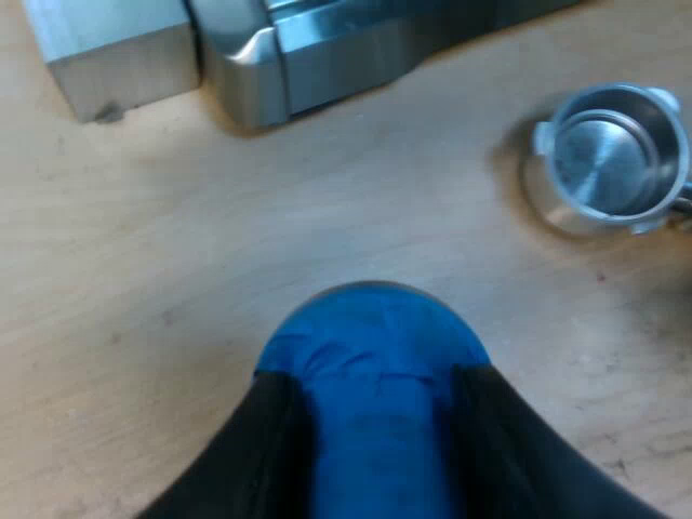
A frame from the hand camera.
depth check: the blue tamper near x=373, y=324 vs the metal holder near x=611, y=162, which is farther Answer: The metal holder
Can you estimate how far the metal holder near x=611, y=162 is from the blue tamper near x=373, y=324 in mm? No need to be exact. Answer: 202 mm
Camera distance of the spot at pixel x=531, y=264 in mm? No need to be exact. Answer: 294 mm
